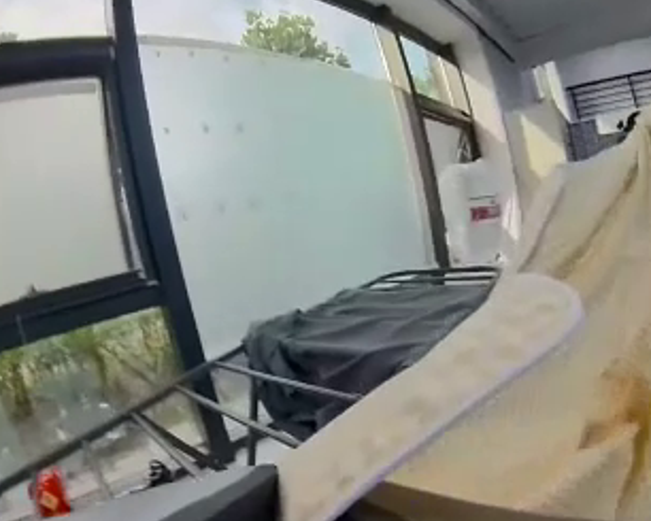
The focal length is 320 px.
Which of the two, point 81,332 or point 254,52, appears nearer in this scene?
point 81,332

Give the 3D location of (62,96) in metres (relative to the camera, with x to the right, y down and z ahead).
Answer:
(-0.860, -0.603, 0.844)

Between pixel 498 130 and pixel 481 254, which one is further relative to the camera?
pixel 498 130

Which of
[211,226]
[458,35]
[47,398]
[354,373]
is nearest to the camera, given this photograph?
[354,373]

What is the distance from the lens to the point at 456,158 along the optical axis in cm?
252.3

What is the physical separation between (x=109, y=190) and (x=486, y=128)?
270.1cm

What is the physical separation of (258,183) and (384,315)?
819mm

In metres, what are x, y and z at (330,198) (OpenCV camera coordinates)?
(0.028, -0.297, 1.561)

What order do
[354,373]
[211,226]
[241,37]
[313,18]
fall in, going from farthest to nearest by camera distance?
[313,18] > [241,37] > [211,226] > [354,373]

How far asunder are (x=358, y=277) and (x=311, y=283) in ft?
1.025

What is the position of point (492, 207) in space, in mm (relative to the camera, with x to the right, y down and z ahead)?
(744, -249, 1403)

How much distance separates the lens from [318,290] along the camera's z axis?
1.464m

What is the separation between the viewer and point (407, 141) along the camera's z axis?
2059 millimetres

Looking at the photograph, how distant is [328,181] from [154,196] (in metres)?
0.863

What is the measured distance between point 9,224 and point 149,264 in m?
0.499

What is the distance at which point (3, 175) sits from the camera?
723 mm

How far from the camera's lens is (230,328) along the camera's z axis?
115.2 centimetres

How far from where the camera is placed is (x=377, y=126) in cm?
187.8

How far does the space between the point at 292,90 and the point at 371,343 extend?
4.310 ft

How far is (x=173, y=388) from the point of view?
575 millimetres

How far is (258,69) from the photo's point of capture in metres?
1.346

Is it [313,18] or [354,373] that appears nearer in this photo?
[354,373]

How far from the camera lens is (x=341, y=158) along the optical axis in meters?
1.640
